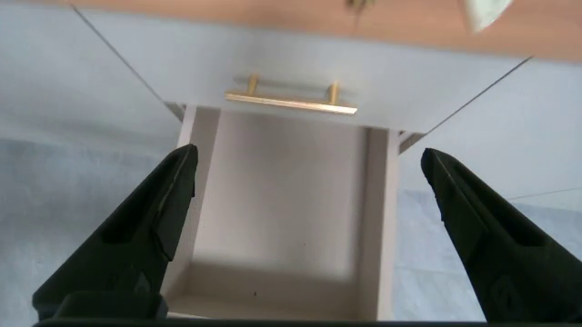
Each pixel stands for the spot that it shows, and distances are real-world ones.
How far is point (532, 102) from point (276, 242)? 0.446m
I'd like to know which is nearer the camera: point (282, 252) or point (532, 102). point (532, 102)
What distance is there between point (326, 66) and point (282, 252)? 0.401m
Less than 1m from the camera: is that where point (230, 253) is? yep
Estimate how far point (495, 167) lies from point (230, 253) in the physical scene. 0.512m
Which one is closer to the lens, point (227, 37) or point (276, 242), in this image? point (227, 37)
Which object, point (326, 66) or point (495, 167), has more distance to the camera? point (495, 167)
